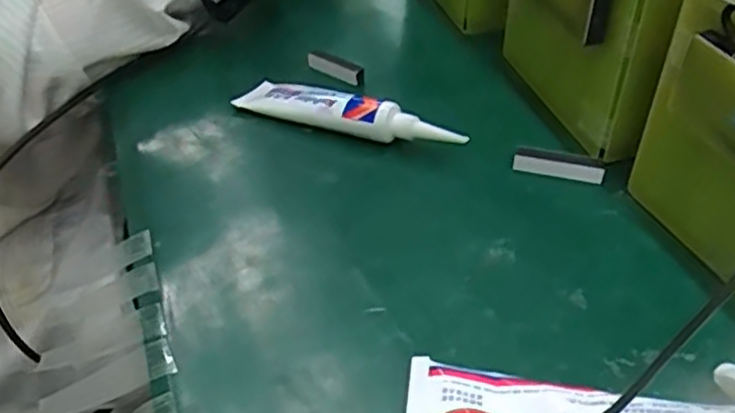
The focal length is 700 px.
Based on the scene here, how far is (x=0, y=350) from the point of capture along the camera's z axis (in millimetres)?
627

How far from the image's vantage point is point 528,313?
0.334 metres

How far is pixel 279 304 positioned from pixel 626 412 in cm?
16.3

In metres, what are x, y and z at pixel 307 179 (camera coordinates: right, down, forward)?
(-0.035, -0.016, 0.404)

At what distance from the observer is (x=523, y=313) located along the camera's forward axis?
0.334m

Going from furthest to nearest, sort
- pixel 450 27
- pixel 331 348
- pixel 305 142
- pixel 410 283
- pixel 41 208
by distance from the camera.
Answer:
pixel 41 208 → pixel 450 27 → pixel 305 142 → pixel 410 283 → pixel 331 348

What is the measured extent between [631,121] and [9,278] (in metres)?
0.529

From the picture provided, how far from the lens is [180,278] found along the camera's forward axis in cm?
35.3

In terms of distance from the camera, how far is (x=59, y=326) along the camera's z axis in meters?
0.608

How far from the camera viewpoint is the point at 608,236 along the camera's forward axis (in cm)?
37.2

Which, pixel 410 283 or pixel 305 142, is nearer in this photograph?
pixel 410 283

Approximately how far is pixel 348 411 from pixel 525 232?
0.144 meters

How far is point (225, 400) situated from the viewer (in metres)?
0.295

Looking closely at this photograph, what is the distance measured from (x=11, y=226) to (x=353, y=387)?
453mm

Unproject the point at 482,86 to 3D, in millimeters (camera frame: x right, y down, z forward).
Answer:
(77, -81, 469)

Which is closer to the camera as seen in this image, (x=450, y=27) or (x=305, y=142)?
(x=305, y=142)

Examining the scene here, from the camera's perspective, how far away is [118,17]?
483 millimetres

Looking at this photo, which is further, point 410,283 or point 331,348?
point 410,283

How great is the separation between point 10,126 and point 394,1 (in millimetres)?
383

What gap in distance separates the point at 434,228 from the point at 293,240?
0.077 meters

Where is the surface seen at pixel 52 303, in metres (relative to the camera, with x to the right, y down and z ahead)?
(-0.271, 0.083, 0.598)

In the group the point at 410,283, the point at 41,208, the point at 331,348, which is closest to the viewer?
the point at 331,348

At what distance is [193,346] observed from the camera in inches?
12.46
